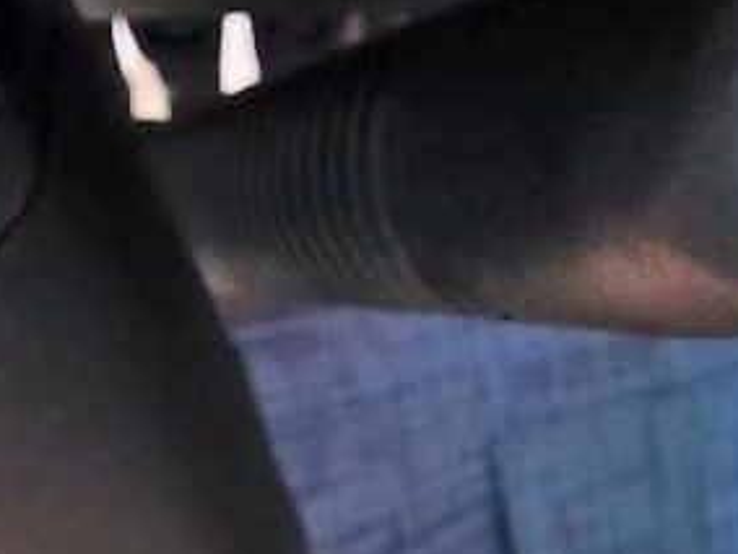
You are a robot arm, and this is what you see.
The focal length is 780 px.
Query: How much farther away does the point at (682, 422) sit than the point at (448, 297)?
Result: 10.4 inches
Query: Camera-to-point at (650, 157) range?
Result: 2.9 inches
Query: What is the depth value of the point at (650, 237)?
Result: 3.0 inches
Query: Which object lies further away from the lens, the point at (463, 256) or the point at (110, 409)?
Result: the point at (463, 256)
Query: What's the spatial distance between the point at (448, 297) and the point at (682, 422)?
Result: 11.5 inches
Query: Find the depth of the point at (708, 258).
Result: 3.0 inches
